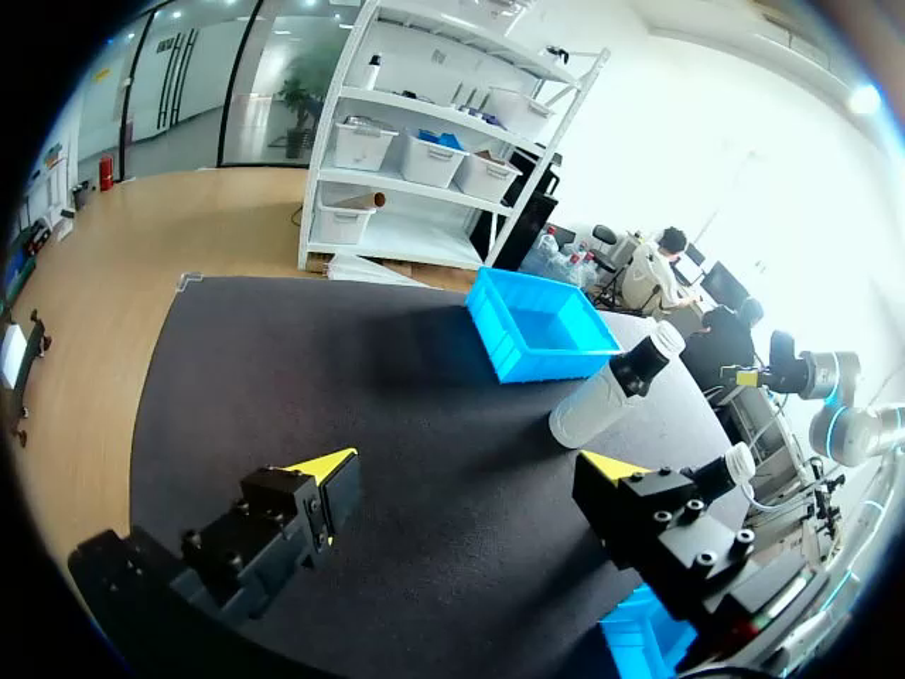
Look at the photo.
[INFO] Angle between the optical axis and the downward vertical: 48°
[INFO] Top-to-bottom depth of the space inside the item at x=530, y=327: 6.5 centimetres
